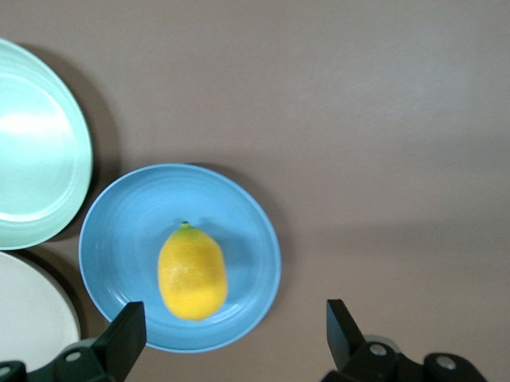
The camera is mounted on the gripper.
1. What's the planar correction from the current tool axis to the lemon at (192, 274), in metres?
Shift 0.043 m left and 0.022 m down.
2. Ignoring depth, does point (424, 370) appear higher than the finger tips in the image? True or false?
False.
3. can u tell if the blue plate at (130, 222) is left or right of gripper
I'm going with left.
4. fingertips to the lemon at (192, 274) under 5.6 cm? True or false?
false
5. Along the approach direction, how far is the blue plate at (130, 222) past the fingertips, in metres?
Close to 0.147 m.
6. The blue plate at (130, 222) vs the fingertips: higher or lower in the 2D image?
The blue plate at (130, 222) is higher in the 2D image.
